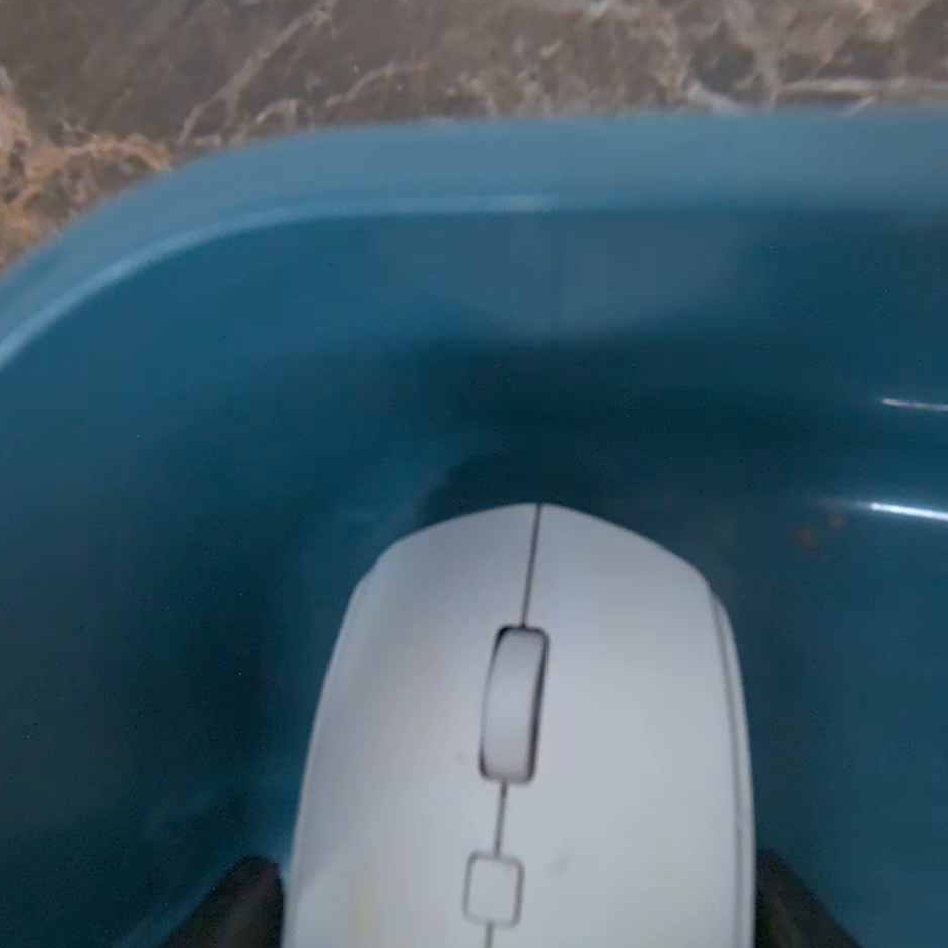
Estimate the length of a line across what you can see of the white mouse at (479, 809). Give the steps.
True span ≈ 5.2 cm
Edges: (299, 809), (750, 809)
Span in the image = 750 - 299 = 451 px
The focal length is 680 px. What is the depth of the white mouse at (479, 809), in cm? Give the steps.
Depth = focal length * true span / span in the image = 680 * 5.2 / 451 = 7.8 cm
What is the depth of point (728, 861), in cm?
7.4
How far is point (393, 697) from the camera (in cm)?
8.2
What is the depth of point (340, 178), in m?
0.05
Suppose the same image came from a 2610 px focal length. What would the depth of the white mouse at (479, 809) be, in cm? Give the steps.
Depth = focal length * true span / span in the image = 2610 * 5.2 / 451 = 30.1 cm
